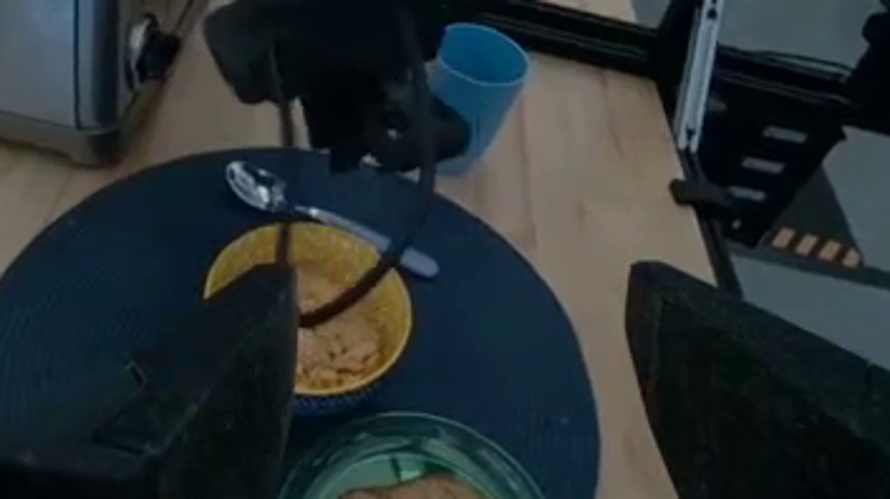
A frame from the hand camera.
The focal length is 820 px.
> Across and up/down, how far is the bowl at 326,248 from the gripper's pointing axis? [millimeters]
Left 58 mm and down 170 mm
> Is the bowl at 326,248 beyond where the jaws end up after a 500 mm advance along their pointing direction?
No
